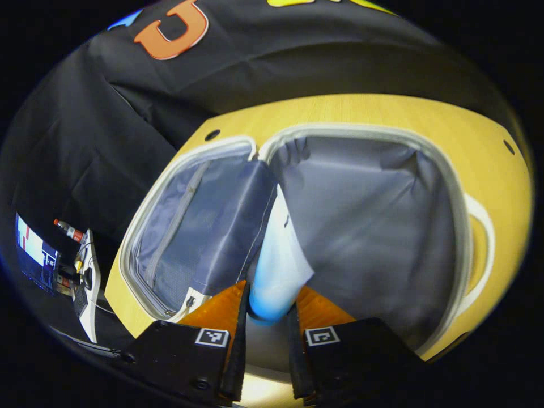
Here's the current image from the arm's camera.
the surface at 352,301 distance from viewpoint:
13.6 cm
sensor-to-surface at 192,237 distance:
21.1 cm
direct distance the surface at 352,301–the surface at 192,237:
20.3 cm
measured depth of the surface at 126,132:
48.6 cm
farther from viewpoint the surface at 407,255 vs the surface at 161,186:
the surface at 161,186
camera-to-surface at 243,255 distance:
16.1 cm
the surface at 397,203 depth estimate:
17.0 cm
